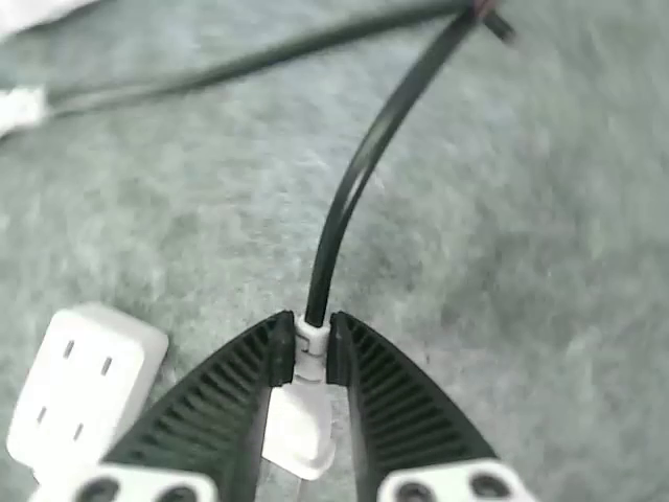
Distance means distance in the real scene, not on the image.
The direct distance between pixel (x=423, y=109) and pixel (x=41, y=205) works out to 5.1 inches.
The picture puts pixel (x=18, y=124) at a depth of 6.2 inches.
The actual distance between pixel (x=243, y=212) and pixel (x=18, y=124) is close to 3.2 inches.
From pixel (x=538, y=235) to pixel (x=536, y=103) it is 1.6 inches.
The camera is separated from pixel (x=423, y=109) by 5.8 inches.
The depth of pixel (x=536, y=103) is 5.7 inches.
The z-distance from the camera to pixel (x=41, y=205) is 6.2 inches.
